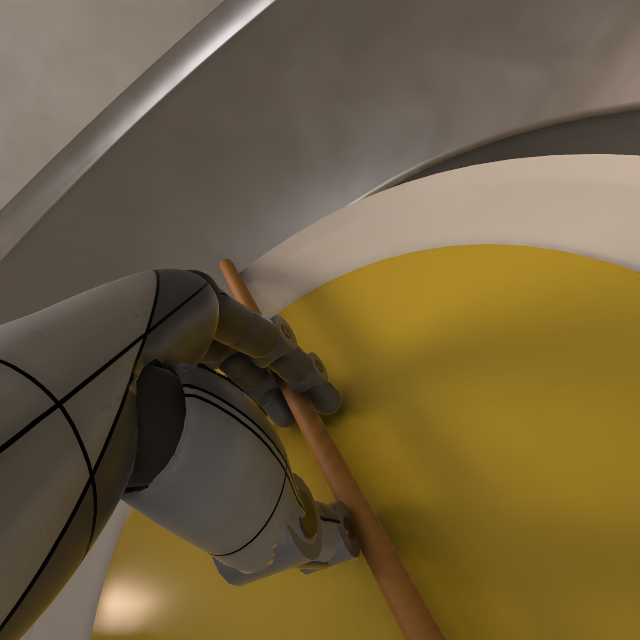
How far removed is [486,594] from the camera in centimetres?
13.8

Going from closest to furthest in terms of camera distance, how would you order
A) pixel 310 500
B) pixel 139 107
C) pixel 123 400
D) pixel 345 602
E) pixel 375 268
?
pixel 123 400 → pixel 310 500 → pixel 345 602 → pixel 375 268 → pixel 139 107

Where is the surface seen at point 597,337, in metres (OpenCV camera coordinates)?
(0.108, 0.007, 0.166)

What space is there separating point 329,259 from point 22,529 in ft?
0.804

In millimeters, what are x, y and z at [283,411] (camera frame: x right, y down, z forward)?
(-18, 45, 208)

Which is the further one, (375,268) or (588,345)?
(375,268)

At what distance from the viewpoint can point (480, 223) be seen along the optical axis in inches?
9.10

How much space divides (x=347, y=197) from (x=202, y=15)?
2.742 m

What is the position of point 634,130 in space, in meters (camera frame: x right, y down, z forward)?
(0.195, -0.118, 0.265)

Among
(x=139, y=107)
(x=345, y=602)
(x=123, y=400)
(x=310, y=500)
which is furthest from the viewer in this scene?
(x=139, y=107)

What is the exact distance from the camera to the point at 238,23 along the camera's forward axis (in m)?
0.397

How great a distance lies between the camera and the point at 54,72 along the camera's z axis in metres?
2.545

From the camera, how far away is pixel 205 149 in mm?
396

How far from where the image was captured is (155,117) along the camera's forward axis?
1.342 ft

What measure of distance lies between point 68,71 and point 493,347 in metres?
3.215

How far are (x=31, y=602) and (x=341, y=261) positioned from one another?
0.242 metres

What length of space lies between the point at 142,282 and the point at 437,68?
1.080ft

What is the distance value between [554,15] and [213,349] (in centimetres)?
31.9

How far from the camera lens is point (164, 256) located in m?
0.380

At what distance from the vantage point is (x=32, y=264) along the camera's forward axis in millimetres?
371

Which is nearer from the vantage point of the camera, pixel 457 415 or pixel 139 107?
pixel 457 415

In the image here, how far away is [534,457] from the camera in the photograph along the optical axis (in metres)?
0.153

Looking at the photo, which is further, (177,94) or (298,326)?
(177,94)
